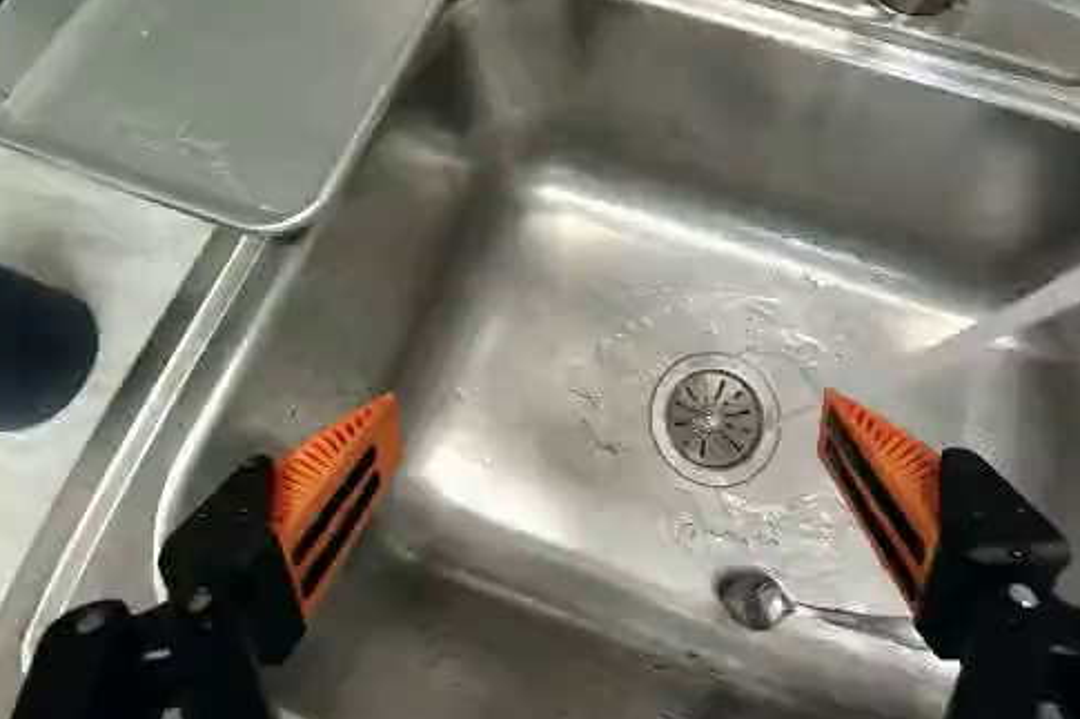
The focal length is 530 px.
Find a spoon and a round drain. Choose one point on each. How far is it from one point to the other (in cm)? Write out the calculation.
Spoon: pixel (751, 595), depth ≈ 42.7 cm
Round drain: pixel (711, 408), depth ≈ 47.0 cm
Difference across the image ≈ 14.3 cm
Depth difference = 47.0 - 42.7 = 4.3 cm
Total distance = sqrt(difference across the image^2 + depth difference^2) = sqrt(14.3^2 + 4.3^2) = 14.9 cm
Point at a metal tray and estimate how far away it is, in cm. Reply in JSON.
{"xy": [201, 50], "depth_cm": 30.7}
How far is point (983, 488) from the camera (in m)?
0.120
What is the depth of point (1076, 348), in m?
0.408
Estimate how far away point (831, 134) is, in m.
0.375
